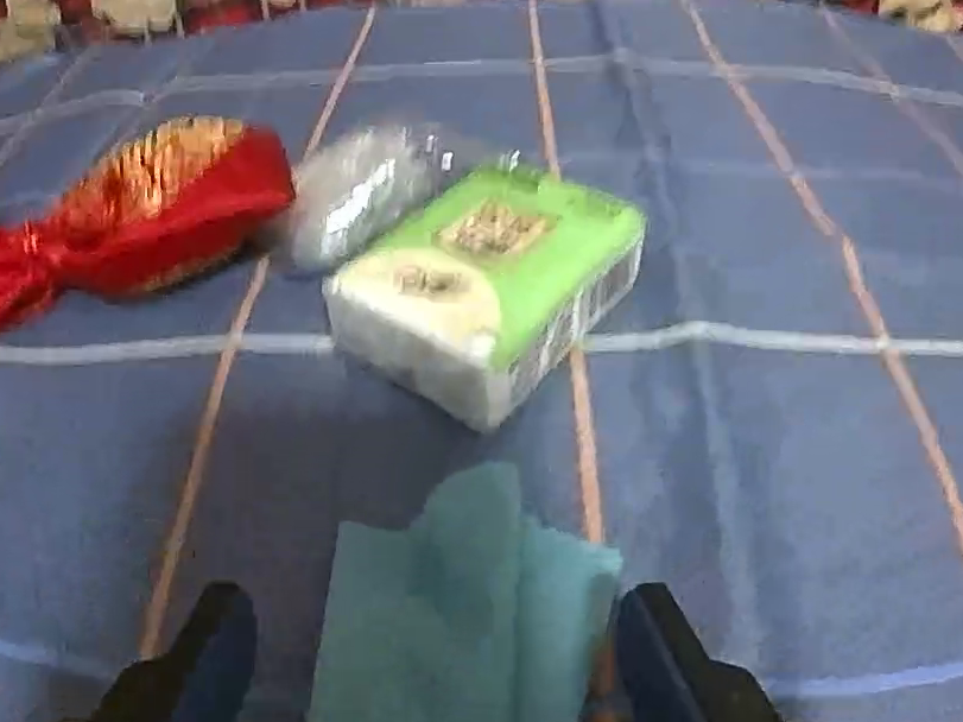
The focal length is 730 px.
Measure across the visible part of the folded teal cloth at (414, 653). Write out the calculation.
Physical size ≈ 4.6 cm
Edge pixels: (321, 637), (588, 684)
Size in the image = √((588 - 321)² + (684 - 637)²) = 271 px
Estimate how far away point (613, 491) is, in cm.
15.2
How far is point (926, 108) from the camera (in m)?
0.266
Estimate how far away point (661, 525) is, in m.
0.145
